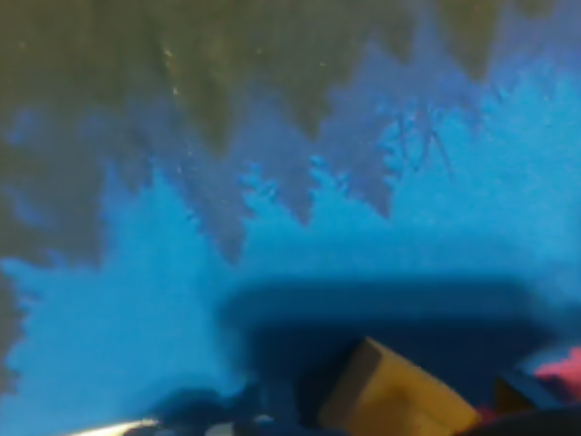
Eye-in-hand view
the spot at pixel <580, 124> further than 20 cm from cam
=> Yes.
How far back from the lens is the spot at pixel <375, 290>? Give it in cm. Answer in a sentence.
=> The range from the camera to the spot at pixel <375, 290> is 27.0 cm.
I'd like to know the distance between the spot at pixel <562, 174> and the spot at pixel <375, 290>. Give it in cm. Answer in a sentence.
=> The 3D distance between the spot at pixel <562, 174> and the spot at pixel <375, 290> comes to 6.9 cm.
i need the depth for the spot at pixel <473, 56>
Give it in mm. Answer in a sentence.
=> The distance from the camera to the spot at pixel <473, 56> is 272 mm.
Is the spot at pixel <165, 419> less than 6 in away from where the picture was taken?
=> No.
